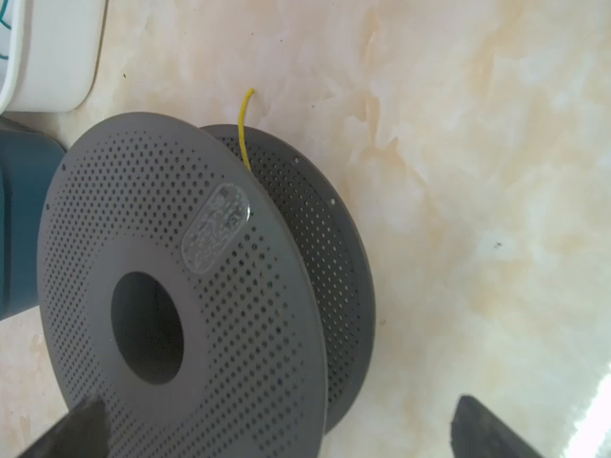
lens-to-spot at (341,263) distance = 19 centimeters.
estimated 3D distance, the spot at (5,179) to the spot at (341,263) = 24 centimeters.
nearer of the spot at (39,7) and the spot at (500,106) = The spot at (500,106).
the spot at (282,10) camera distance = 19 centimeters.
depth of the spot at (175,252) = 16 centimeters.
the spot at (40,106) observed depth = 24 centimeters.
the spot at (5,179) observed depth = 24 centimeters.
